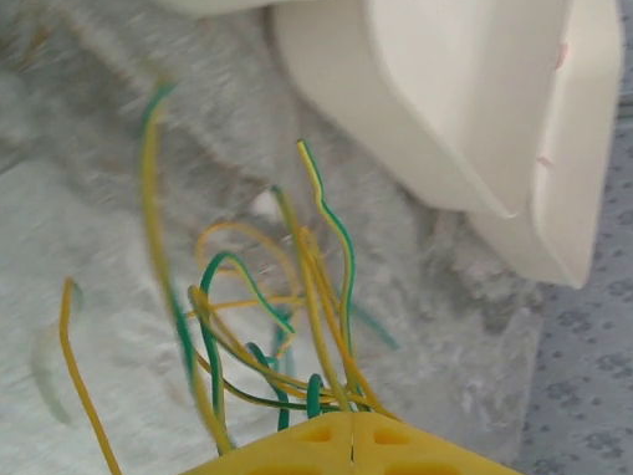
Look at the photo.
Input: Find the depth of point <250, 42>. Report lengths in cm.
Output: 26.6 centimetres
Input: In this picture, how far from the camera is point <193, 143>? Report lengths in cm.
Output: 24.4 centimetres
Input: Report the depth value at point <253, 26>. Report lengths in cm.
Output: 26.7 centimetres
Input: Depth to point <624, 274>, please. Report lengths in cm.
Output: 72.3 centimetres
